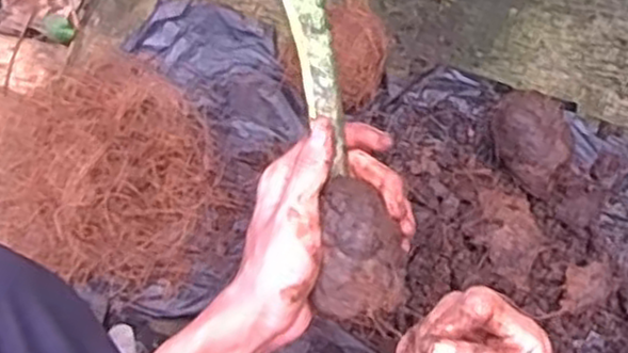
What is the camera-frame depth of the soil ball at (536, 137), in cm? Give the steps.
Edges: (533, 91), (533, 196)
True size across the view: about 8.5 cm
Size in pixels = 196 - 91 = 105 px
Focal length: about 790 px
Depth = focal length * true size / size in pixels = 790 * 8.5 / 105 = 64.0 cm
